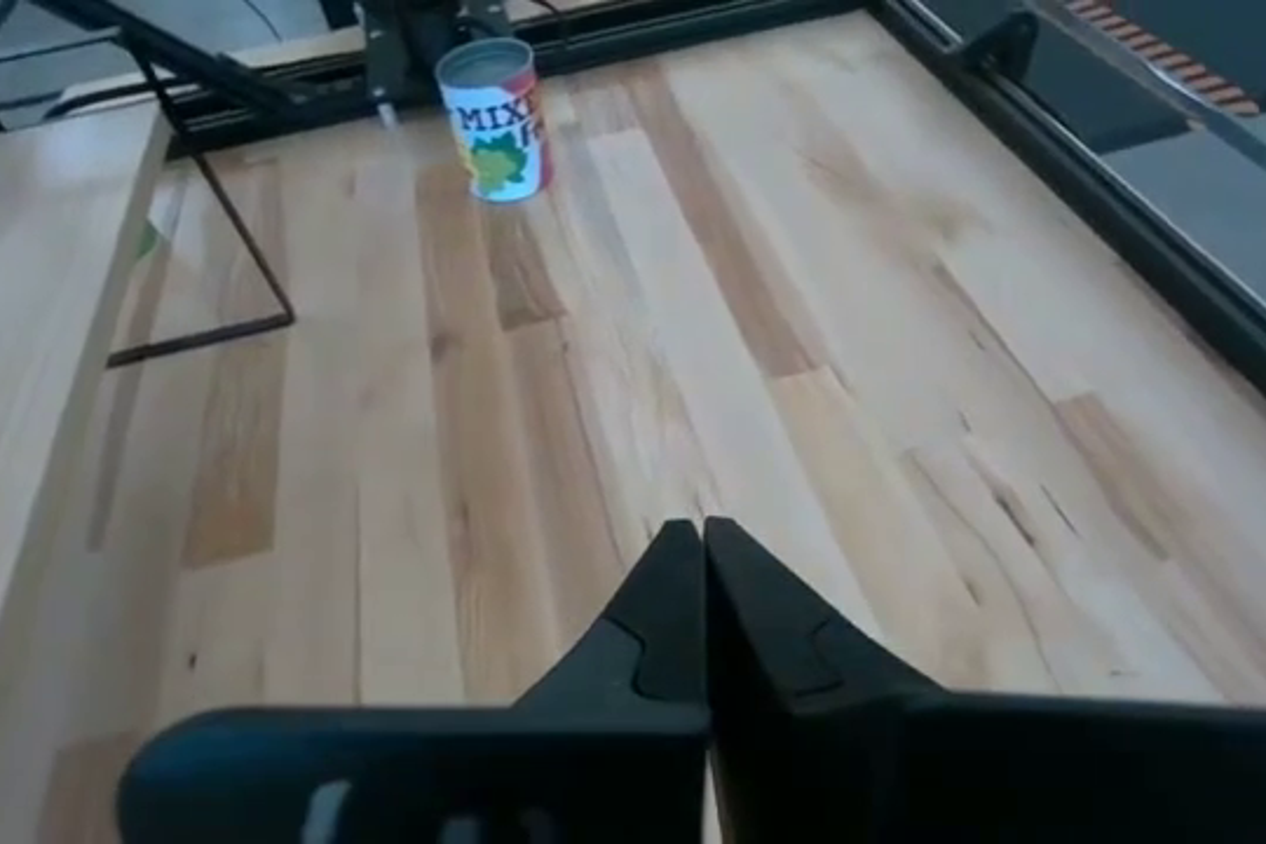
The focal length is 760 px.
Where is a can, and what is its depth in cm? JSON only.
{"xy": [488, 71], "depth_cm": 49.0}
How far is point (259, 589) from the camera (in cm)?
36.6
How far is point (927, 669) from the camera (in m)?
0.31
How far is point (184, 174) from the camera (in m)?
0.62
